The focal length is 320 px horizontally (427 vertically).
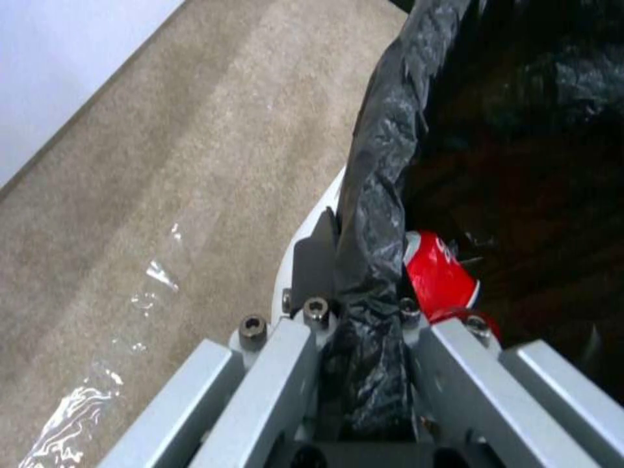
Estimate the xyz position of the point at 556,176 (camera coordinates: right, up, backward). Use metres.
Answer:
(0.154, 0.026, -0.198)

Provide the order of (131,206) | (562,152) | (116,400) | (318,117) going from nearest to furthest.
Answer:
1. (562,152)
2. (116,400)
3. (131,206)
4. (318,117)

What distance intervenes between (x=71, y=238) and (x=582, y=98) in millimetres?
538

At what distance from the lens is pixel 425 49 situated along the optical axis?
0.123m

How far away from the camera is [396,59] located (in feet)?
0.392

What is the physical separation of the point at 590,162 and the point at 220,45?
0.642 m

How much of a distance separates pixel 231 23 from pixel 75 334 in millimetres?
546

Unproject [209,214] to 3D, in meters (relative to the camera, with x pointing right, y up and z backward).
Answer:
(-0.158, 0.022, -0.499)

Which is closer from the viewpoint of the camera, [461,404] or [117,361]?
[461,404]

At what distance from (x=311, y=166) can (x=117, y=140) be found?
0.323 metres

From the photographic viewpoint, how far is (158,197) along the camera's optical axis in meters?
0.485

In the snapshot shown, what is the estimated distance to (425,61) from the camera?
122 mm

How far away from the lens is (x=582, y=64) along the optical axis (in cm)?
16.8

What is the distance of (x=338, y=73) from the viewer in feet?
2.404

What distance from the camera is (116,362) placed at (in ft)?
1.266

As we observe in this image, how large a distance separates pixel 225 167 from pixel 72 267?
0.241 m

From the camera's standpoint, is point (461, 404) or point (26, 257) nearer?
point (461, 404)

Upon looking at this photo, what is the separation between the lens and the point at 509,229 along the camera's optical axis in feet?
0.744

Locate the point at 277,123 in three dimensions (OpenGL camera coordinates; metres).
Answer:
(-0.065, 0.159, -0.616)

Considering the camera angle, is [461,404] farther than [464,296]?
No

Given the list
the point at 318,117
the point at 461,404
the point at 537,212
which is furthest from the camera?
the point at 318,117

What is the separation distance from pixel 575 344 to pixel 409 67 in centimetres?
17.8

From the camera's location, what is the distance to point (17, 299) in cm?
38.3
